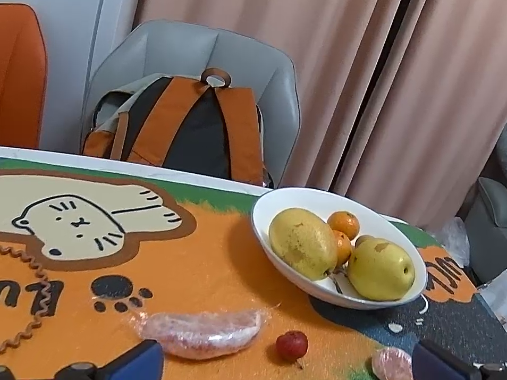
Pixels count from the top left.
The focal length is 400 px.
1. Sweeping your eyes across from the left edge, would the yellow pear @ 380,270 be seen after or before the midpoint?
After
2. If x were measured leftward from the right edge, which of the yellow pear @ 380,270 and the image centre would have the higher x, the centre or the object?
The centre
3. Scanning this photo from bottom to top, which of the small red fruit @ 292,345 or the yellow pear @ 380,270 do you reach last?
The yellow pear
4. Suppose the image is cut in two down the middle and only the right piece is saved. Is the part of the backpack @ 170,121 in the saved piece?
No
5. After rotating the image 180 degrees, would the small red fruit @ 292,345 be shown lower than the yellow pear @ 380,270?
No
